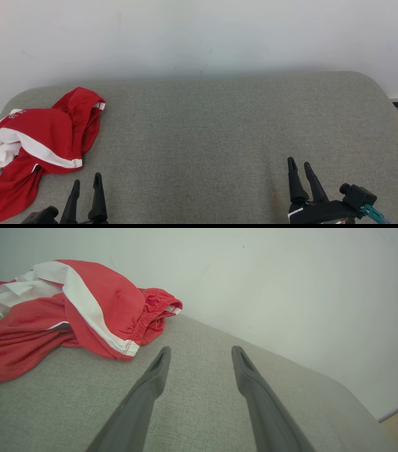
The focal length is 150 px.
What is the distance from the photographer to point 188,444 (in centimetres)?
18.3

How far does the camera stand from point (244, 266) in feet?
1.777

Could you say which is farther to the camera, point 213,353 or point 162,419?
point 213,353

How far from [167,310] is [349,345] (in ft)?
2.805

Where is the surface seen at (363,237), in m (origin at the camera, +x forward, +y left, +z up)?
(0.473, -0.558, 0.379)

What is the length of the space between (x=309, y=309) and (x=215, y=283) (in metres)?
0.403

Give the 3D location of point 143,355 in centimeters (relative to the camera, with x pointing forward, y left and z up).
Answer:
(25.8, 9.7, -1.3)

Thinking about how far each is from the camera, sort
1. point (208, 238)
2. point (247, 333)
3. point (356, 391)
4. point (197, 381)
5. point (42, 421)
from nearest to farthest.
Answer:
point (42, 421) < point (197, 381) < point (208, 238) < point (247, 333) < point (356, 391)

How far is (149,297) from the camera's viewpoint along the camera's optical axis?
0.325 m

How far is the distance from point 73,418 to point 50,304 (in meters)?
0.156

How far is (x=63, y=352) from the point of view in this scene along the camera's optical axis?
0.668 feet

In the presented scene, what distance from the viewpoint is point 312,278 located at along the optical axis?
55.2cm

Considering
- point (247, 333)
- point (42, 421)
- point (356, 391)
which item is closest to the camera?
point (42, 421)

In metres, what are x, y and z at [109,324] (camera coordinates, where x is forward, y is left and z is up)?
(0.215, 0.131, 0.033)

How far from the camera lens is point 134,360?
0.793ft

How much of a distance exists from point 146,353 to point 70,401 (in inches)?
4.80

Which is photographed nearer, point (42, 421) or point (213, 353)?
point (42, 421)

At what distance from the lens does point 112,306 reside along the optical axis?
0.229 m

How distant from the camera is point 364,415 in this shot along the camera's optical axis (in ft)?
1.412

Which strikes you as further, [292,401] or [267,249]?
[267,249]

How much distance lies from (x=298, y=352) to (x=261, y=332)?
22.7 centimetres

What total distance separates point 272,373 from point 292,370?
0.409 ft

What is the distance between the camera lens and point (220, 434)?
0.206 m
